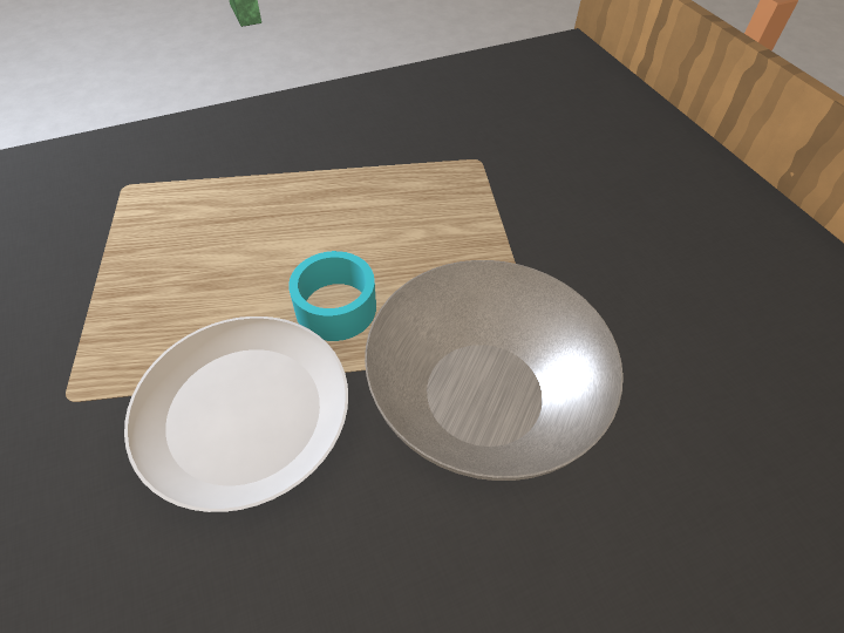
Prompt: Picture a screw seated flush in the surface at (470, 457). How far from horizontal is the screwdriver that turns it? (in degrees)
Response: 49

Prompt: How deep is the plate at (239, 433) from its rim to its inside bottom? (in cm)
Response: 2.1

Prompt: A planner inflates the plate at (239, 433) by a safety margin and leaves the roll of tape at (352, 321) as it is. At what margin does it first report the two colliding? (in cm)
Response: 0.5

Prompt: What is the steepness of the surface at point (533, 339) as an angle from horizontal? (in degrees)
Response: 40

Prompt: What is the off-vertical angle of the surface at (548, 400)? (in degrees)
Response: 55

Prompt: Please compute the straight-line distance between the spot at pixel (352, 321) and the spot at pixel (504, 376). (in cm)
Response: 17.8

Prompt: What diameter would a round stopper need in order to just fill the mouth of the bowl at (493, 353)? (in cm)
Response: 24.2

